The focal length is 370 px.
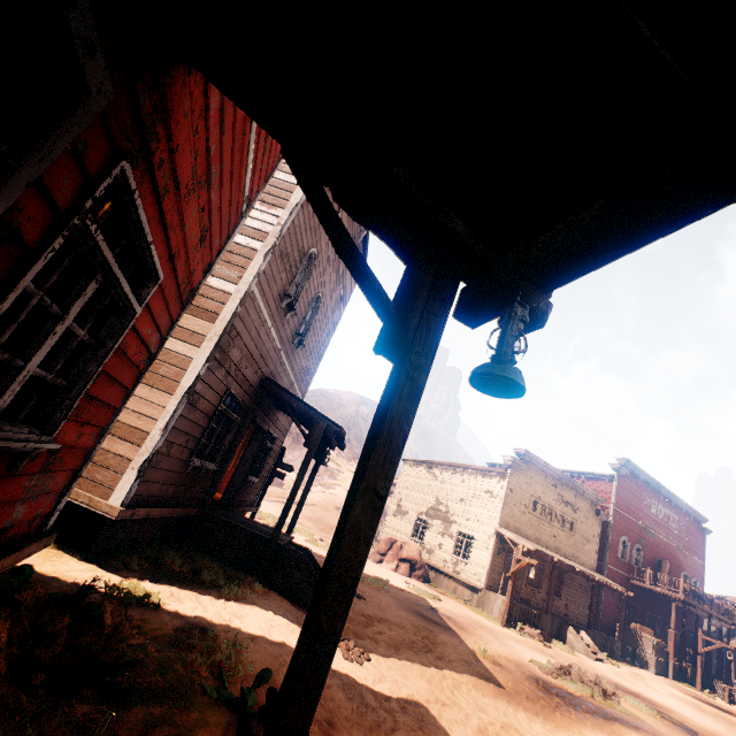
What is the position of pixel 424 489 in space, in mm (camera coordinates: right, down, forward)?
(4075, 8685, 26344)

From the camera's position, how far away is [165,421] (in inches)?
218

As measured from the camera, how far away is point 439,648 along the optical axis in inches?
349

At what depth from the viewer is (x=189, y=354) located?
594cm

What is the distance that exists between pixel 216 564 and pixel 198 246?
6.19 meters

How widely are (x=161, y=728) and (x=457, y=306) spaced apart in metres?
3.66

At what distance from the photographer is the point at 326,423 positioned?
8531 mm

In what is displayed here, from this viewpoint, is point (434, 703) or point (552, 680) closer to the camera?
point (434, 703)

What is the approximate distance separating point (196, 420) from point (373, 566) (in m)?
16.3

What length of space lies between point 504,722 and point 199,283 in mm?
8153

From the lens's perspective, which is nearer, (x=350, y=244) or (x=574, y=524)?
(x=350, y=244)

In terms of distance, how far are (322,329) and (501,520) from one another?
15.4 meters

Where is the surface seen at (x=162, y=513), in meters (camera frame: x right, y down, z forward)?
(-3.47, 2.46, 6.21)

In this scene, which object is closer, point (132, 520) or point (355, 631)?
point (132, 520)

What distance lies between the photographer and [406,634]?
8.83 metres

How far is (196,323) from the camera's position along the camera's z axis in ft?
20.1

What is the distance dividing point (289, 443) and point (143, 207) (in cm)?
5132

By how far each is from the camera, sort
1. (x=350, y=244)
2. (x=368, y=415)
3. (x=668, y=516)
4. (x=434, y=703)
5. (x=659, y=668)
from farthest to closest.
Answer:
1. (x=368, y=415)
2. (x=668, y=516)
3. (x=659, y=668)
4. (x=434, y=703)
5. (x=350, y=244)

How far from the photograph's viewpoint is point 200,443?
267 inches

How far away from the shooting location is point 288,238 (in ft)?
24.2

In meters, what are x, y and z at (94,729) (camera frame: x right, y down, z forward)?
(-1.82, 2.41, 2.45)

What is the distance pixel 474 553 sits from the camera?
20.6 meters

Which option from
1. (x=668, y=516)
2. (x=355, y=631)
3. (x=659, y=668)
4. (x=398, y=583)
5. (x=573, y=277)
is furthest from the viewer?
(x=668, y=516)
